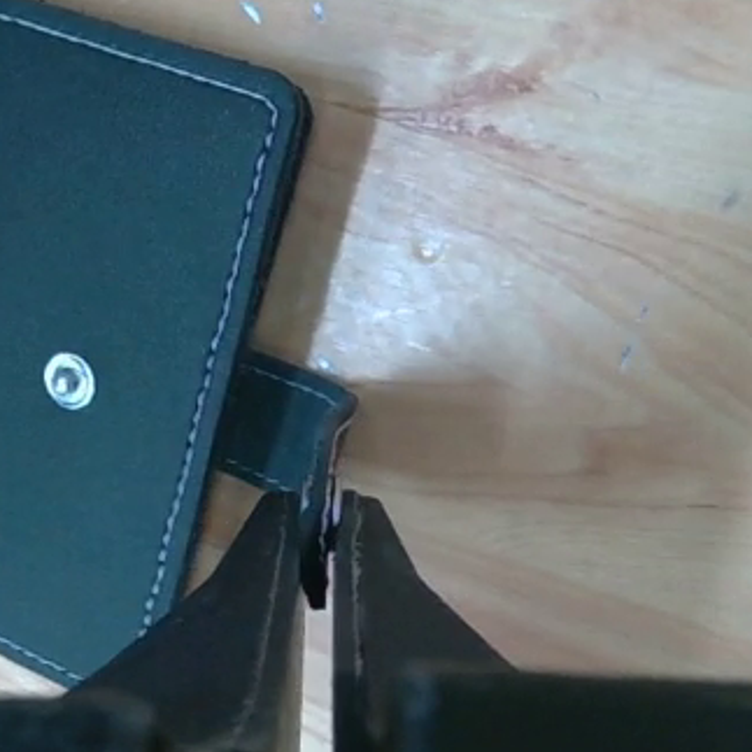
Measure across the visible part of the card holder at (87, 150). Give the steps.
Actual size ≈ 10.3 cm
Opposite edges: (50, 677), (143, 36)
Size in pixels = sqrt((143 - 50)^2 + (677 - 36)^2) = 648 px
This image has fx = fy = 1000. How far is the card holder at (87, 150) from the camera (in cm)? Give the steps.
Distance = focal length * actual size / size in pixels = 1000 * 10.3 / 648 = 15.9 cm
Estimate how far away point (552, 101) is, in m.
0.135
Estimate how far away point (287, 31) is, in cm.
14.7
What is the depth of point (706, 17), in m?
0.126
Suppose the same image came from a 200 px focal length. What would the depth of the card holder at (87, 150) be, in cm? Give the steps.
Distance = focal length * actual size / size in pixels = 200 * 10.3 / 648 = 3.2 cm
